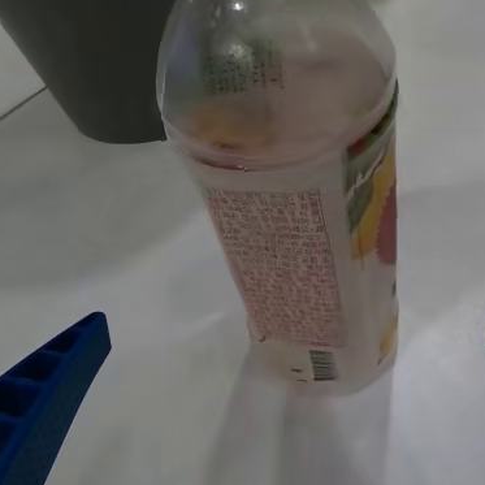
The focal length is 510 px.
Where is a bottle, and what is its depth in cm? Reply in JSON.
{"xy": [284, 100], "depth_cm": 11.9}
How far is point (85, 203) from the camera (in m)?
0.333
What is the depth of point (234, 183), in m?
0.133
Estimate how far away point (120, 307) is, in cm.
27.3
